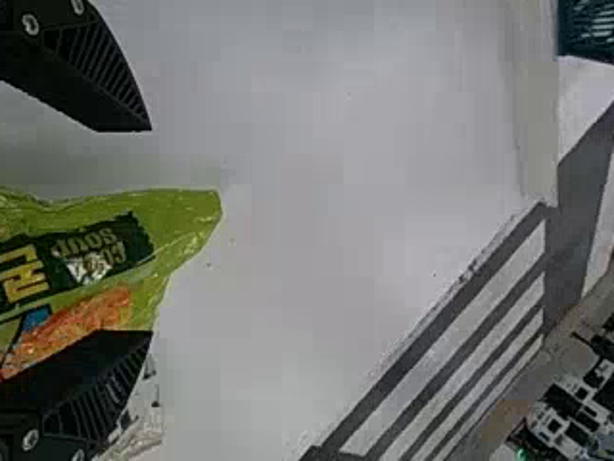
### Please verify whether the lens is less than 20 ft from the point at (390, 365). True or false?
True.

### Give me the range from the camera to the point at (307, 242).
1.2 ft.

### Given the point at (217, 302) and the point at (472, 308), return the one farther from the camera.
The point at (472, 308).

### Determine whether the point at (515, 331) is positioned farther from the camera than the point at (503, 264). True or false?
True.

